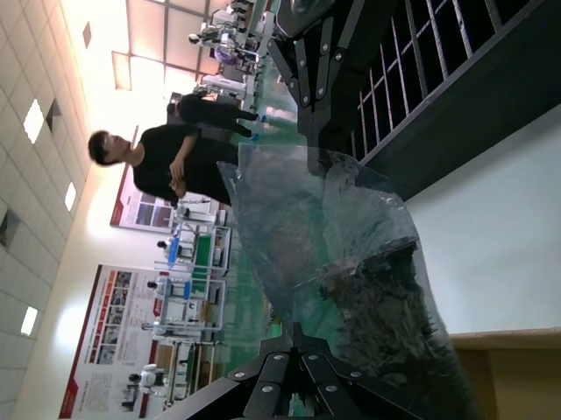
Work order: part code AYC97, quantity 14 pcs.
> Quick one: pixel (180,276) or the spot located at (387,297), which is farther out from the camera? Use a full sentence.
When the spot located at (387,297) and pixel (180,276) are compared by camera distance, the farther is pixel (180,276).
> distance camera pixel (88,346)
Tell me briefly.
Pixel (88,346) is at a depth of 6.40 meters.
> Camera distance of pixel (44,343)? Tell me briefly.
The range from the camera to pixel (44,343) is 6.28 meters.
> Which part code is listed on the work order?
The part code listed is AYC97.
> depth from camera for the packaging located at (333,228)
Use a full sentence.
The photo places the packaging located at (333,228) at a depth of 0.20 meters.
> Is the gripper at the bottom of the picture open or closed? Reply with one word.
Closed
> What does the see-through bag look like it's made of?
It seems to be made of thin, clear plastic.
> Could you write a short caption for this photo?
Robot grippers handle a clear bag of dark, leafy-looking material in a lab while people stand in the background.
